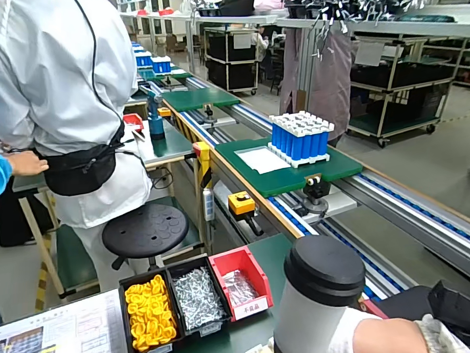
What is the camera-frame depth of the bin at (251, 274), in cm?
72.4
